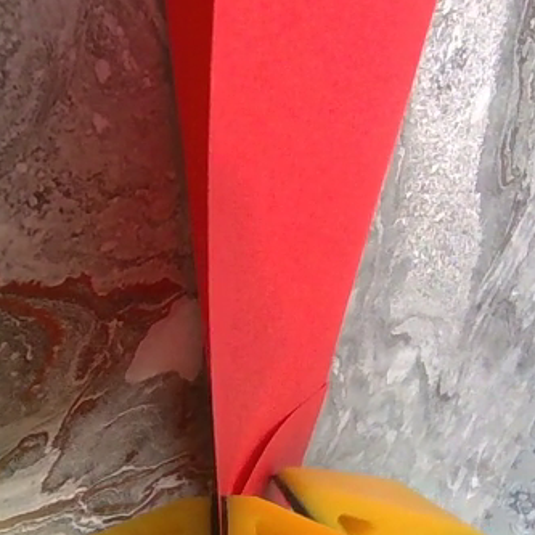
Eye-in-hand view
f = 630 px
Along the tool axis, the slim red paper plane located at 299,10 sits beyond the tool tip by 47mm.
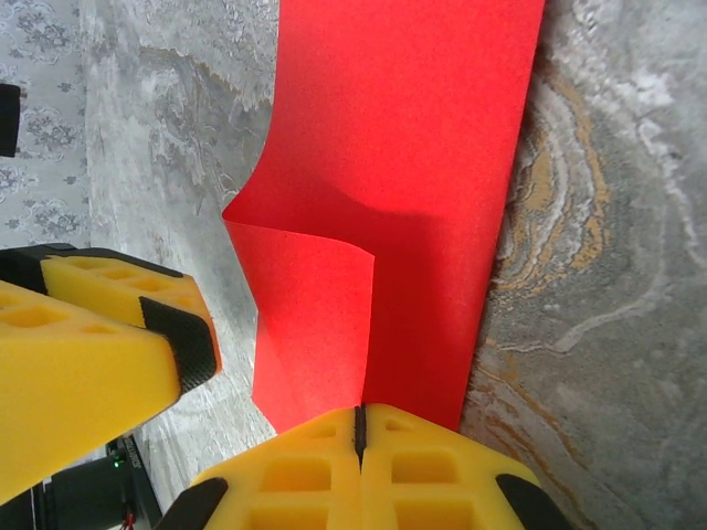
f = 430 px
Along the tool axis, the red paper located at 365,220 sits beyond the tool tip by 32mm.
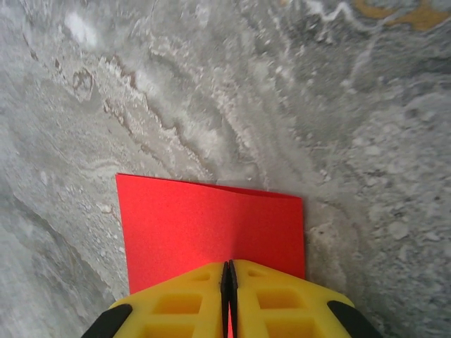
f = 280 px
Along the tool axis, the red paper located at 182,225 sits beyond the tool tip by 19mm.
